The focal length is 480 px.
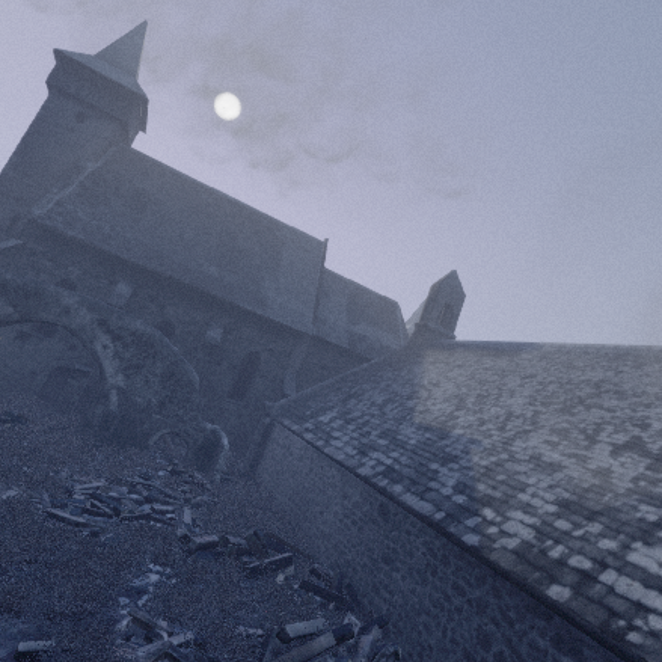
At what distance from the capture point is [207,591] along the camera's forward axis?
9.59 meters

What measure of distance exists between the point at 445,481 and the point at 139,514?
25.1 ft

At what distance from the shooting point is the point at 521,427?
12.0 meters

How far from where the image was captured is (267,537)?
12.7 meters

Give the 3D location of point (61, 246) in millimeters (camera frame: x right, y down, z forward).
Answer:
(-11501, -3749, 22240)

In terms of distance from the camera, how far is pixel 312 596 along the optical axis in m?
11.3

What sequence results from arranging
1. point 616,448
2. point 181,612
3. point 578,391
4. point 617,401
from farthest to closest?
1. point 578,391
2. point 617,401
3. point 616,448
4. point 181,612

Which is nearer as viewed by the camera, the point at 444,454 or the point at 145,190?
the point at 444,454

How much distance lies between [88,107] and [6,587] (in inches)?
928

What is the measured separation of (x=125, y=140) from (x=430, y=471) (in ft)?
82.7

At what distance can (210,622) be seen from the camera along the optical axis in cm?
889

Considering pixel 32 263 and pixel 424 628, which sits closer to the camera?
pixel 424 628

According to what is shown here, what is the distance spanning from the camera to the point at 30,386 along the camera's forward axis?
21931 millimetres

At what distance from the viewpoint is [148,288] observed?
2339 centimetres

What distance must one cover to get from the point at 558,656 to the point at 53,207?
24169 mm

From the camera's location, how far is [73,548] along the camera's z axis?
9.47 metres

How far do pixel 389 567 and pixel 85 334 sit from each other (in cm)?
1366

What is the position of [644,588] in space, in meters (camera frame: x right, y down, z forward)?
(4.21, 3.44, 6.24)

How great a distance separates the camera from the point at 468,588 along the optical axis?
8.50 m

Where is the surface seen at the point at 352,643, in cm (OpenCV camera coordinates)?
(45, 564, 921)

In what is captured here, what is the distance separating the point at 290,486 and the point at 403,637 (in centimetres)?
879

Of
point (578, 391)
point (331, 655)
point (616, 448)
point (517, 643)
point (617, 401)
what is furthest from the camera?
point (578, 391)

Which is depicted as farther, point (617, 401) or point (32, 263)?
point (32, 263)
